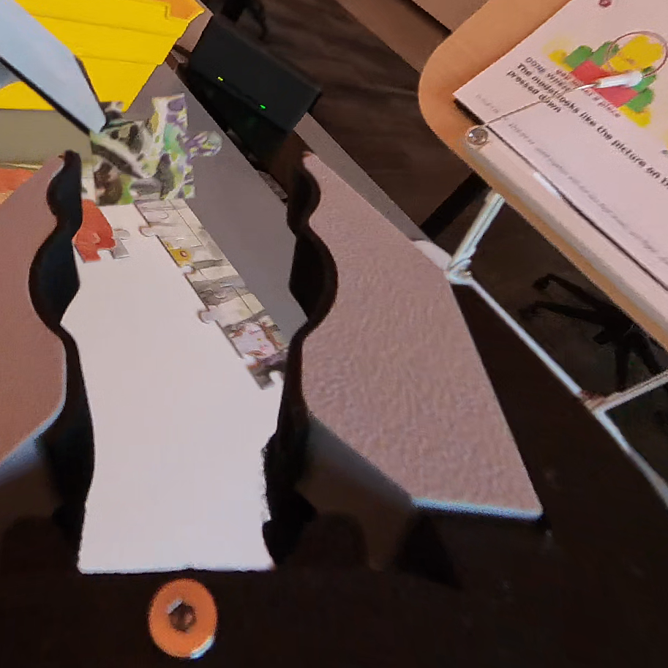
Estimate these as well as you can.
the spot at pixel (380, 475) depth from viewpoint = 7 cm.
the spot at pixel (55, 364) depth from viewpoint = 7 cm.
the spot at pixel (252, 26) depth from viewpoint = 306 cm.
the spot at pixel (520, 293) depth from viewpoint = 275 cm.
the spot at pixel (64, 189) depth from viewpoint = 11 cm.
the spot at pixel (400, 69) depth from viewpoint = 445 cm.
